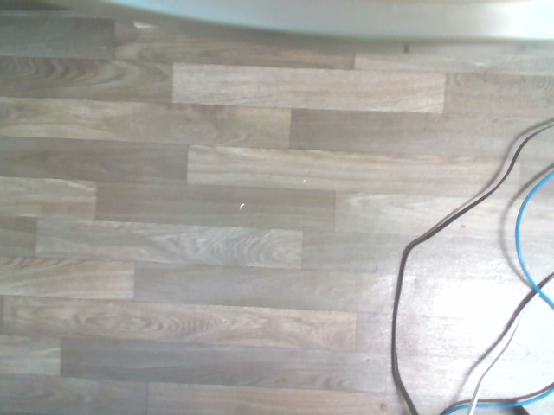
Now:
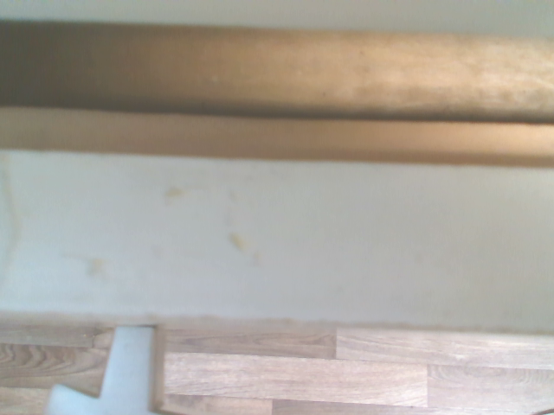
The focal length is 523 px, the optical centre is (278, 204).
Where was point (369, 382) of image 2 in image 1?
[386, 91]
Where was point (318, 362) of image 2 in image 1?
[336, 73]
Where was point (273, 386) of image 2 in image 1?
[292, 96]
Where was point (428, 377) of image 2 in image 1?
[446, 85]
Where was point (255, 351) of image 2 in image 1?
[274, 63]
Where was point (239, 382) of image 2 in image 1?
[258, 93]
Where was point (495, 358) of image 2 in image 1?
[516, 65]
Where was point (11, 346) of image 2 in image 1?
[33, 59]
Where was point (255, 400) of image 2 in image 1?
[275, 109]
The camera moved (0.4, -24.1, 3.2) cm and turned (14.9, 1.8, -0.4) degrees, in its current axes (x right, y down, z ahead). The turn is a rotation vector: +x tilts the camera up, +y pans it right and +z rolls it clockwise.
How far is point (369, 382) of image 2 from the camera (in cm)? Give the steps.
Match in image 1: (386, 91)
Lens distortion: small
With the camera's turn undone = (386, 91) rotated by (-14.9, -1.8, 0.4) degrees = (367, 230)
Shift in y = 230 - 382 = -152 px
Pixels from centre = 230 - 204 = 26 px
Depth = (focal length * move down - pixels from centre * move ahead) / shift = (523 * (-24.1) - 26 * 3.2) / (-152) = (-12604.3 - 83.2) / (-152) = -12687.5 / (-152) = 83.5 cm
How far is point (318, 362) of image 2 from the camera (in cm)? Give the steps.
Match in image 1: (336, 73)
Lens distortion: small
With the camera's turn undone = (336, 73) rotated by (-14.9, -1.8, 0.4) degrees = (318, 212)
Shift in y = 212 - 362 = -150 px
Pixels from centre = 212 - 204 = 8 px
Depth = (focal length * move down - pixels from centre * move ahead) / shift = (523 * (-24.1) - 8 * 3.2) / (-150) = (-12604.3 - 25.6) / (-150) = -12629.9 / (-150) = 84.2 cm
